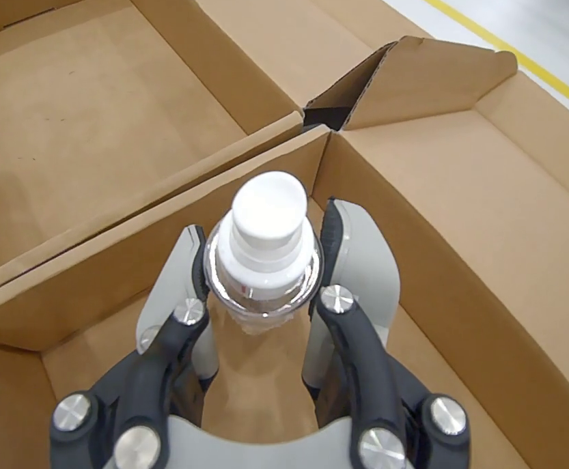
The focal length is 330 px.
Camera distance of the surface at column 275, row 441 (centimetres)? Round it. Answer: 18 centimeters
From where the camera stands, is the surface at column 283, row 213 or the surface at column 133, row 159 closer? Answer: the surface at column 283, row 213
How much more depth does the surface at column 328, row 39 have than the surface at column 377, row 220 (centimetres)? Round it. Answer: 11 centimeters
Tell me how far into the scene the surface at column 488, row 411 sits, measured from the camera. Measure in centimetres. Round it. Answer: 19 centimeters
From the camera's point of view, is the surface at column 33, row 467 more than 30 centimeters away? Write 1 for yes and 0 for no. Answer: 0
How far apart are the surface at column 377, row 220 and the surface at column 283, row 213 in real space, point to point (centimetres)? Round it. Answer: 13 centimeters
